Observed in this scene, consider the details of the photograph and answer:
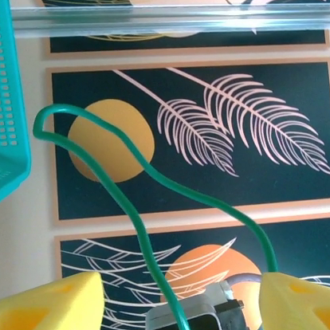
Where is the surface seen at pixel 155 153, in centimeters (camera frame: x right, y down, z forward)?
(-1.9, -2.4, 67.3)

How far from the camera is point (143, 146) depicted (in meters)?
0.67

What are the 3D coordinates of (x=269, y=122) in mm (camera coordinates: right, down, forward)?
(231, -94, 687)

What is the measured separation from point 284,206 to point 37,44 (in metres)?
0.63

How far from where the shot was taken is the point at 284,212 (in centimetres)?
67.1

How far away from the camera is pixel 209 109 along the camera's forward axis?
0.69 m

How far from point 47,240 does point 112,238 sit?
5.07 inches

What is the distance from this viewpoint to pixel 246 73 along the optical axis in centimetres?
69.3

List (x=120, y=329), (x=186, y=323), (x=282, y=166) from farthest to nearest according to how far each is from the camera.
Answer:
(x=282, y=166) → (x=120, y=329) → (x=186, y=323)

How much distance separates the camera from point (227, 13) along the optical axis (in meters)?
0.67

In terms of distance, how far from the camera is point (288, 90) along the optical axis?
694mm

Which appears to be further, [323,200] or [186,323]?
[323,200]

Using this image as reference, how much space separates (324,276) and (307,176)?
0.22 m

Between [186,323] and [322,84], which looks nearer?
[186,323]

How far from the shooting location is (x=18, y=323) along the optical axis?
0.242ft

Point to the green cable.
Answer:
[132,209]

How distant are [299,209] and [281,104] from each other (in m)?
0.23

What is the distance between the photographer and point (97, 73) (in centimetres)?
67.9
